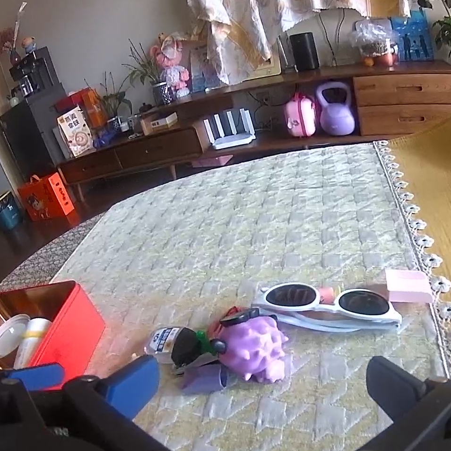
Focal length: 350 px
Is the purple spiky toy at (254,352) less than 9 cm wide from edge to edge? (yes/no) yes
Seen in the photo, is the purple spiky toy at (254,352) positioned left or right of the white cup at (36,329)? right
